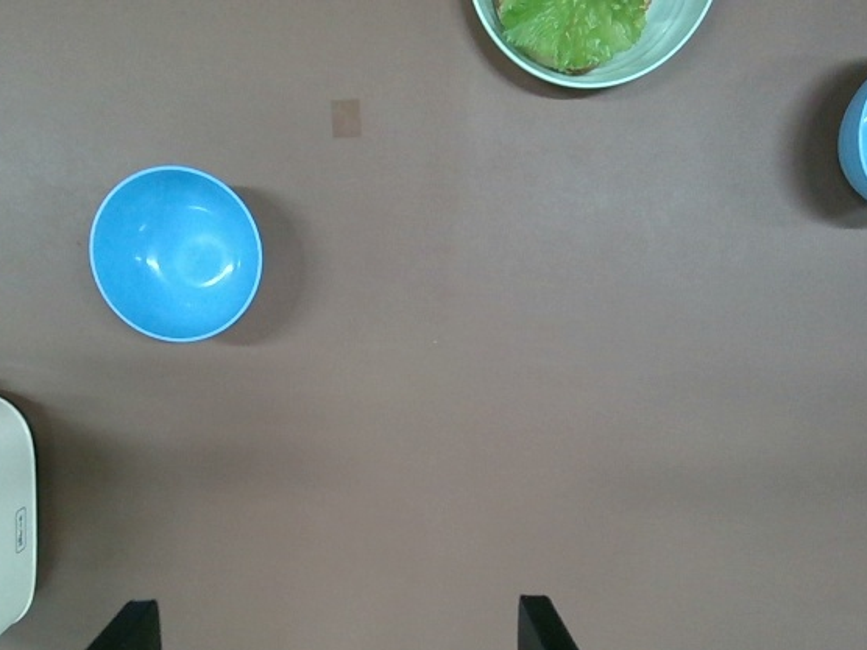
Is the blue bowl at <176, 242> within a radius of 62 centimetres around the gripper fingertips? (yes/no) yes
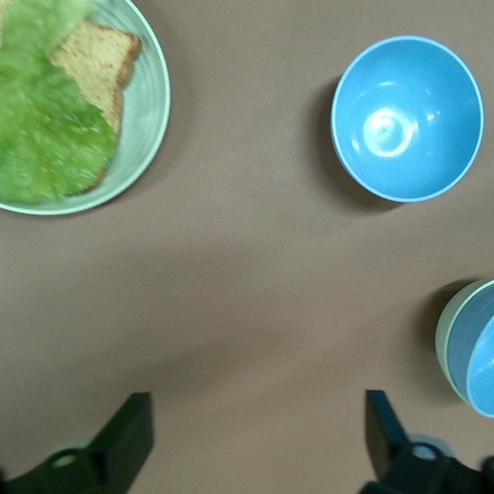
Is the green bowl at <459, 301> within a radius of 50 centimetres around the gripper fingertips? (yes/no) yes
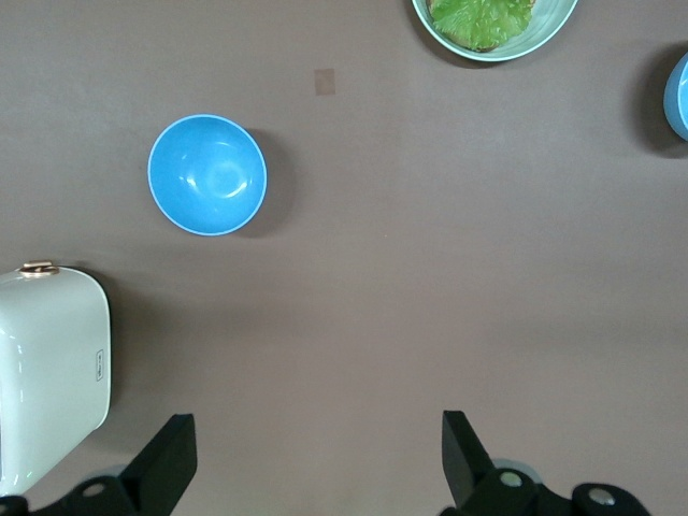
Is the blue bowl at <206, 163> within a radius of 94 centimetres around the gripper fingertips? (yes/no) yes
